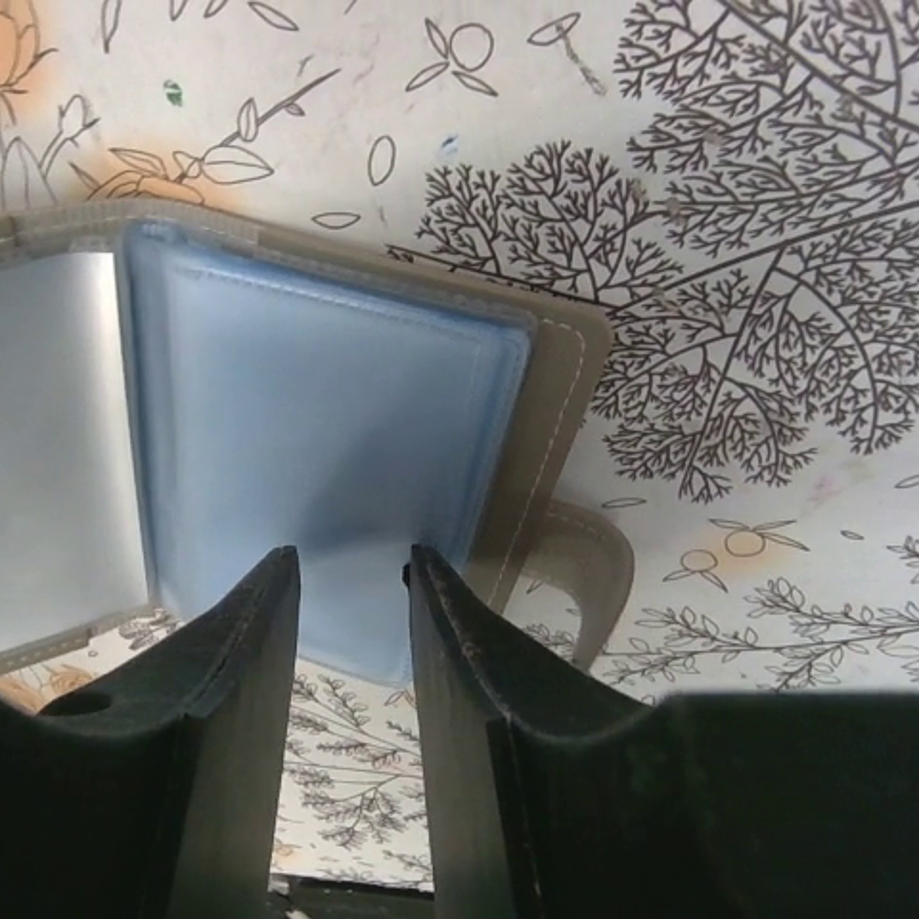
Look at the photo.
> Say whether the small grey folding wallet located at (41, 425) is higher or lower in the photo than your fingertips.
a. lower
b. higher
b
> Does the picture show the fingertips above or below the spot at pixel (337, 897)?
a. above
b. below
a
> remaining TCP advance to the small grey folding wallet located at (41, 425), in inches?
0.4 in
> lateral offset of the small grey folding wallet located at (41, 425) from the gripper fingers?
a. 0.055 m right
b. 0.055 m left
b
